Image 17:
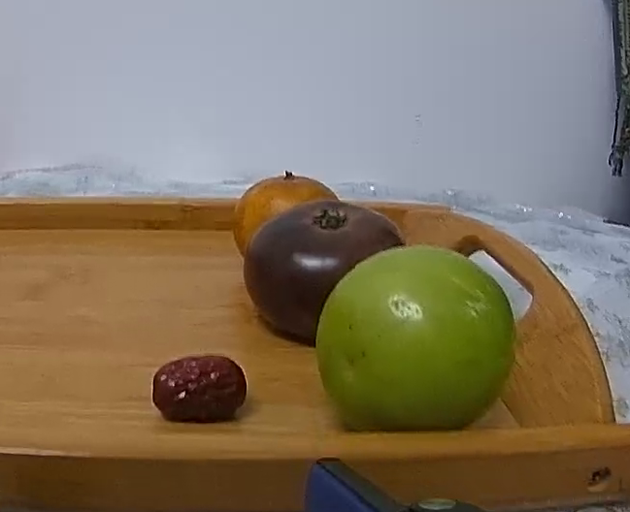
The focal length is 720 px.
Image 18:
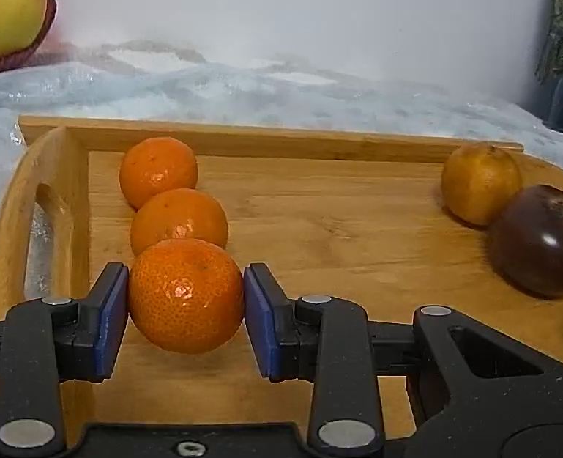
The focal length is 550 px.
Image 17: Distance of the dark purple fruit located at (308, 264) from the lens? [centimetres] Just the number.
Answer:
26.8
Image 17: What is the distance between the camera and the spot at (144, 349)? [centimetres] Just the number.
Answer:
26.4
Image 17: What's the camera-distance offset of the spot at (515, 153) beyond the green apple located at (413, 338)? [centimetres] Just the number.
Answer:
58.4
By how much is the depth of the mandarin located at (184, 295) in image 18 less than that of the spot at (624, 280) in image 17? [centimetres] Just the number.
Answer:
27.4
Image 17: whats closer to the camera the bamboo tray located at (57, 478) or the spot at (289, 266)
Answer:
bamboo tray located at (57, 478)
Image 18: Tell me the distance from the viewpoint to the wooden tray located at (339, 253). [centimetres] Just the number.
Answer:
28.2
